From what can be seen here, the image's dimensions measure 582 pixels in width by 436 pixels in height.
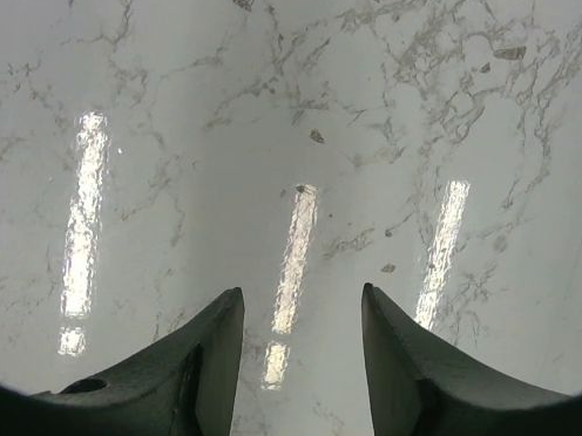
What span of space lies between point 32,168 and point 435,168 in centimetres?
24.6

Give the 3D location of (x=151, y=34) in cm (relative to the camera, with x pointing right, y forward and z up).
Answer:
(-7.5, 25.4, 9.9)

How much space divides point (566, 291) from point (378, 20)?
0.263 meters

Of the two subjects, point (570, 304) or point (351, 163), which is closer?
point (351, 163)

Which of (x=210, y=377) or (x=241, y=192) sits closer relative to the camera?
(x=210, y=377)

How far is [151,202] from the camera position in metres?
0.270

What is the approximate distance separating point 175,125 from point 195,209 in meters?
0.049

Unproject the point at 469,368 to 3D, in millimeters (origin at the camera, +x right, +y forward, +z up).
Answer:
(32, 81, -27)

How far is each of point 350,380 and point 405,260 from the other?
0.315ft

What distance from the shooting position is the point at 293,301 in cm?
30.5

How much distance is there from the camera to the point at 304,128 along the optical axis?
11.21 inches

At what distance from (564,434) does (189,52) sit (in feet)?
0.857

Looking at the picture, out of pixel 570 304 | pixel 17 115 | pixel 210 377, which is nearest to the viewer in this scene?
pixel 210 377

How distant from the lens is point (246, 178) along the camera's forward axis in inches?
11.09

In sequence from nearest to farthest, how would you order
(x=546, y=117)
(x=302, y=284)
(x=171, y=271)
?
(x=171, y=271) → (x=302, y=284) → (x=546, y=117)

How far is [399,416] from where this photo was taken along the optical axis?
8.6 cm

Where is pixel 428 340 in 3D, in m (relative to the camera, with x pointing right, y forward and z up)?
(0.030, 0.097, -0.026)

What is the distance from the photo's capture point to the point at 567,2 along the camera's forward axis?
31.6 centimetres

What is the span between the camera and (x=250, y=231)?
28.8 cm

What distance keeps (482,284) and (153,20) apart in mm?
284

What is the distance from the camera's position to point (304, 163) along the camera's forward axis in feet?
0.947

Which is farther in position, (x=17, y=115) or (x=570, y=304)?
(x=570, y=304)

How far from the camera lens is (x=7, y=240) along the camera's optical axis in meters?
0.254
